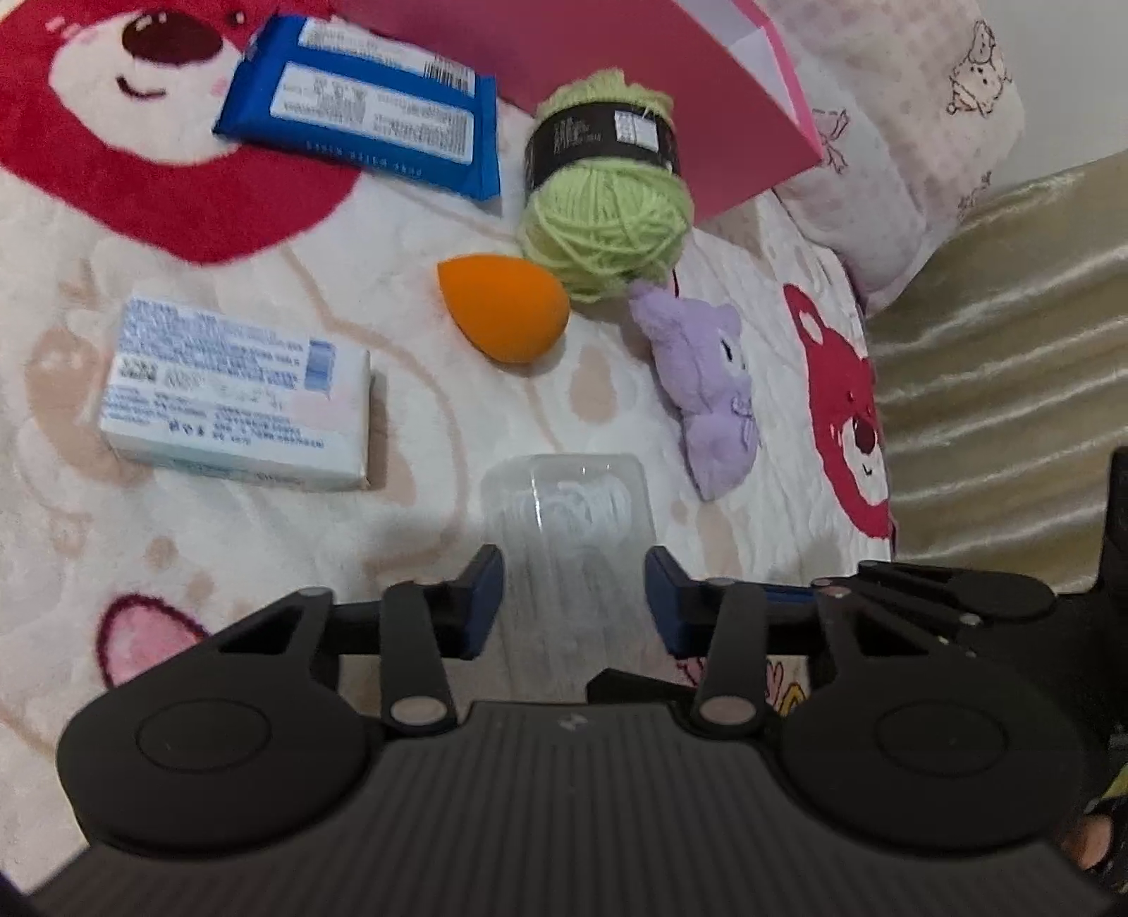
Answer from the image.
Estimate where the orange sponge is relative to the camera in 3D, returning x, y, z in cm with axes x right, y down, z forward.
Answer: (-2.3, -4.7, 18.6)
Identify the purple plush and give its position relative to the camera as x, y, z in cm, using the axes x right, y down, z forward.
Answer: (5.7, -4.4, 23.2)
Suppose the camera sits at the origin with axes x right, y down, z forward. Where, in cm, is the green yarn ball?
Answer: (1.5, -8.4, 19.5)
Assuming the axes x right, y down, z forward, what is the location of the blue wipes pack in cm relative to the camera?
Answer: (-9.1, -13.9, 16.7)
